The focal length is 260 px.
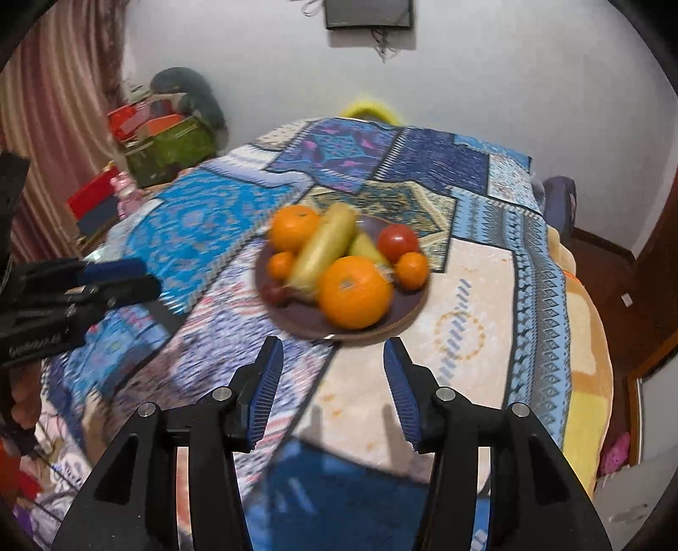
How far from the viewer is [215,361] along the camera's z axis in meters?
0.225

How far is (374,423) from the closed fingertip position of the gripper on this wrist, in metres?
0.102

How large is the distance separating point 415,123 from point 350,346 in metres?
1.257

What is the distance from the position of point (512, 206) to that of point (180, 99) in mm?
1637

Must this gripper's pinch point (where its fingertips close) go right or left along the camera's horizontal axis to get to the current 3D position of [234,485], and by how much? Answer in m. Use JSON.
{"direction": "left", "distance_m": 0.024}

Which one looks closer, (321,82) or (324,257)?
(324,257)

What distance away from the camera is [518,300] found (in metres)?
0.246

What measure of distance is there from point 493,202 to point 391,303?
29.8 centimetres

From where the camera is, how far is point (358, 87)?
102.0cm

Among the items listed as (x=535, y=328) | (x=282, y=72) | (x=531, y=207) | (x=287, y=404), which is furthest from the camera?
(x=282, y=72)

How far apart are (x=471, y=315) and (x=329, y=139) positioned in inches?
17.69

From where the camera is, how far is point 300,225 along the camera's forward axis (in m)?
0.274

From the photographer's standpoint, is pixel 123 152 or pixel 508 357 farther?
pixel 123 152

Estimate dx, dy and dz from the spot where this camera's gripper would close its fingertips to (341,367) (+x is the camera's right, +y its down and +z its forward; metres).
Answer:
(0.008, 0.039, 0.089)

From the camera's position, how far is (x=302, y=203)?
15.61 inches

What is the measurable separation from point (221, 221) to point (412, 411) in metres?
0.372

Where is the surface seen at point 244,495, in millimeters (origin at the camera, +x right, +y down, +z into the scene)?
(-66, 164, 142)

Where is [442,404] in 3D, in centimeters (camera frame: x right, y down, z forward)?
(3.5, 3.9, 7.0)

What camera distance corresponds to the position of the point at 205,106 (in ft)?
3.763

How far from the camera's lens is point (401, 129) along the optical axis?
1.767 ft

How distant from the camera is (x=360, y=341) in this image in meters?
0.233

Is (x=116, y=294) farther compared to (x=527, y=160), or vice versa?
(x=527, y=160)

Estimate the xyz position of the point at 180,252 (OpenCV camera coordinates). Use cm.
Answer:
(-20.9, -3.9, 31.9)

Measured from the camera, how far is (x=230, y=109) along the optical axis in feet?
4.111

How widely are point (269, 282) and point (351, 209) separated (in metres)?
0.113

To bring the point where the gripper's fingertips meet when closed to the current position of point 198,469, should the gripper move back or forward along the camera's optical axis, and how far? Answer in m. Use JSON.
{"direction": "back", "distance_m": 0.085}

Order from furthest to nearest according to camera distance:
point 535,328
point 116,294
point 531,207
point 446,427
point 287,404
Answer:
point 531,207
point 535,328
point 287,404
point 116,294
point 446,427
